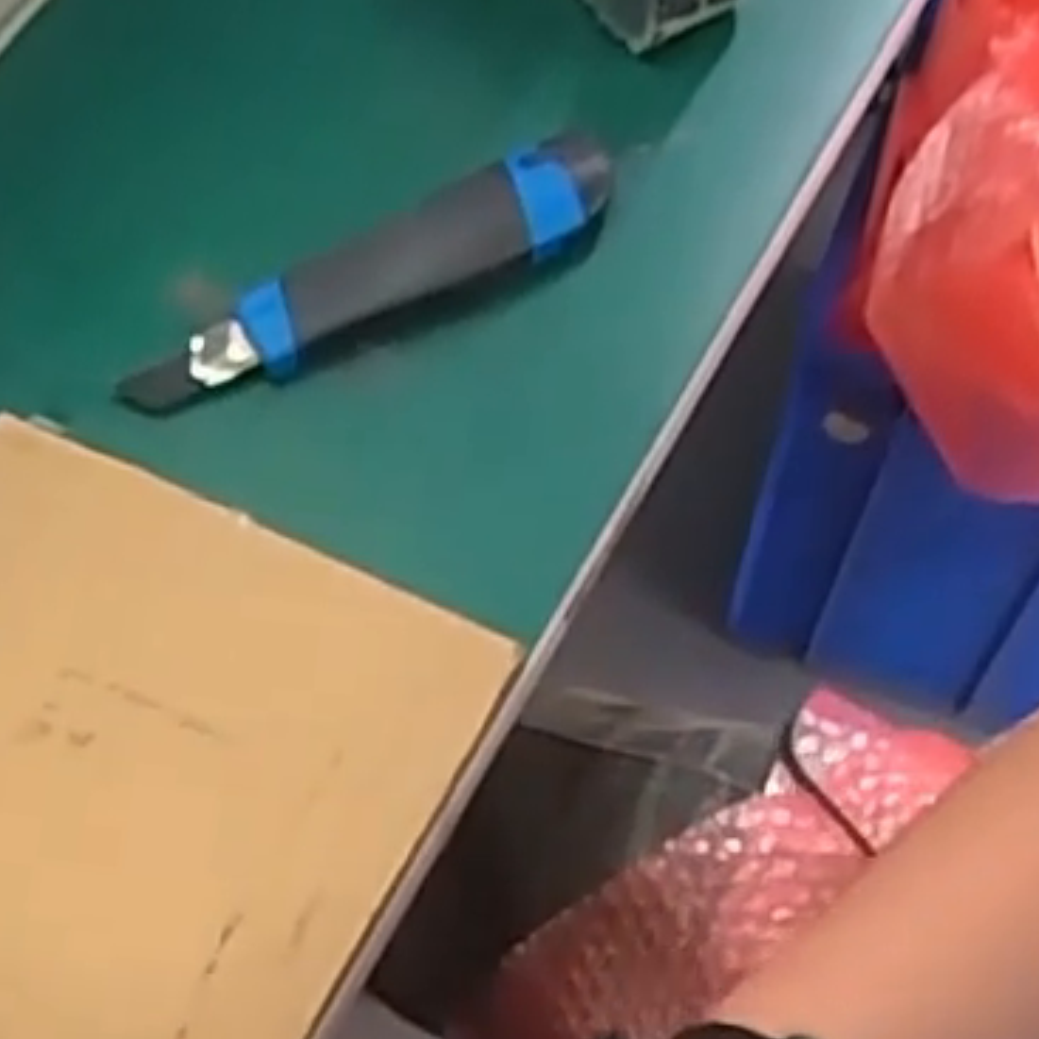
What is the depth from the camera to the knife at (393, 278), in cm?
57.2
